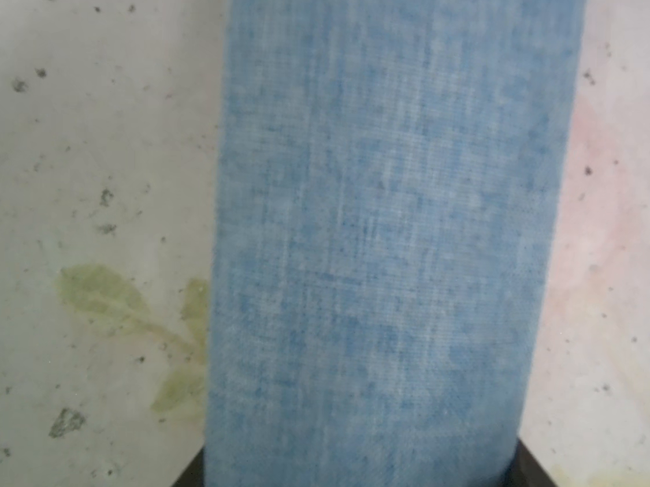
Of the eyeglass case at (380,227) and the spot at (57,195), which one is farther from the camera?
the spot at (57,195)
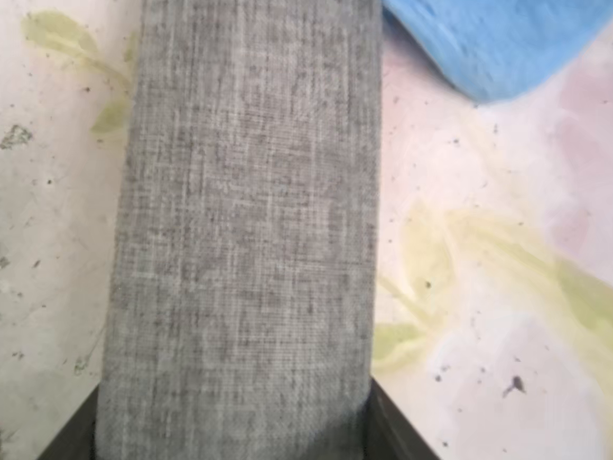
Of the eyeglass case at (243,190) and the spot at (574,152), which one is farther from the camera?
the spot at (574,152)
